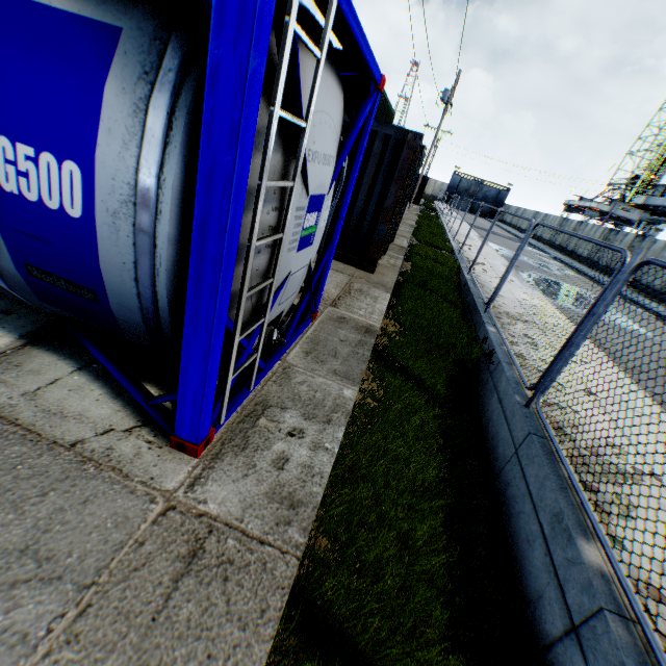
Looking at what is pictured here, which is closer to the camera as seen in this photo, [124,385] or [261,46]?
[261,46]

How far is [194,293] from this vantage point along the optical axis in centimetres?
188

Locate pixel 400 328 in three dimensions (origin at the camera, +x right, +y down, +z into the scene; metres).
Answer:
(1.28, -0.09, 6.34)

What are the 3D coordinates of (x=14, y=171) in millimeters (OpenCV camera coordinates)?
(-1820, -923, 1900)

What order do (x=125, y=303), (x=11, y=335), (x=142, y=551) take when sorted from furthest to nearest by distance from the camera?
(x=11, y=335) → (x=125, y=303) → (x=142, y=551)

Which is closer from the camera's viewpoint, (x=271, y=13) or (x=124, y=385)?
(x=271, y=13)

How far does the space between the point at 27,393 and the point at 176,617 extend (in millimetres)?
1989

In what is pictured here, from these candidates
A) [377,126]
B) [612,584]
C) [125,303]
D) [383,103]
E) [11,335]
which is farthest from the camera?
[383,103]

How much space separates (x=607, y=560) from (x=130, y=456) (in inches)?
149

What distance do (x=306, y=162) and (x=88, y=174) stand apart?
131 centimetres

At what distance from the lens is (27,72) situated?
1725mm

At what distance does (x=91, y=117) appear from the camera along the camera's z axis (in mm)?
1710

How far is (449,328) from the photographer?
6516mm

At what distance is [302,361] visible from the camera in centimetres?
392

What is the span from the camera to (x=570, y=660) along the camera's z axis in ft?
7.91

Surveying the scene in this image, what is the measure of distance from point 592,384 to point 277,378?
225 inches

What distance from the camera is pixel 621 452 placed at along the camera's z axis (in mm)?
4059

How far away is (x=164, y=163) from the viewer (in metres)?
1.69

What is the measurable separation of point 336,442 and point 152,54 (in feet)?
9.35

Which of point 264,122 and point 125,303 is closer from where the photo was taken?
point 264,122

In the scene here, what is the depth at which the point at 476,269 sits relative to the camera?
12.6 m

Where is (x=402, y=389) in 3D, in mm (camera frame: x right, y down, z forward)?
(1020, 836, 4910)

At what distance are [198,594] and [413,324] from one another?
17.1 feet
